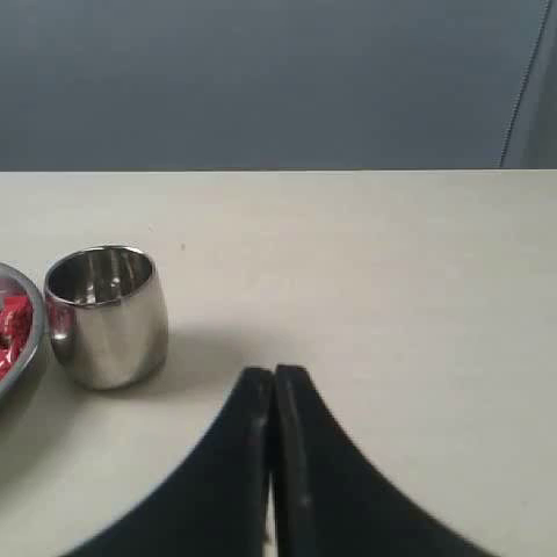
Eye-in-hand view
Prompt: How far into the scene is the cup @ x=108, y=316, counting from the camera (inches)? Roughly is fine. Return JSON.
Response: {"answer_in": 13}

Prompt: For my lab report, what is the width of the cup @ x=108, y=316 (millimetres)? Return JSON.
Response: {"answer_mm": 71}

